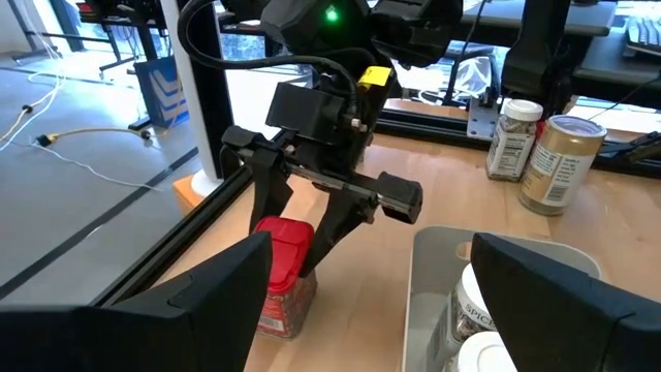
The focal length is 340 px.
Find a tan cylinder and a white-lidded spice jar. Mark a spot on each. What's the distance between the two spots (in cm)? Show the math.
Tan cylinder: at (570, 143), depth ~ 36.1 cm
White-lidded spice jar: at (514, 130), depth ~ 43.3 cm
Gap in the image plane ~ 3.4 cm
Depth gap = 43.3 - 36.1 = 7.2 cm
Straight-line distance = sqrt(gap in the image plane**2 + depth gap**2) = sqrt(3.4**2 + 7.2**2) = 8.0 cm
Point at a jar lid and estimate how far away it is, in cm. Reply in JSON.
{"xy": [522, 110], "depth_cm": 42.0}
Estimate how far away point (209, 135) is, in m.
1.30
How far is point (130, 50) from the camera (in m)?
3.37
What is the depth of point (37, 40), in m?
3.65
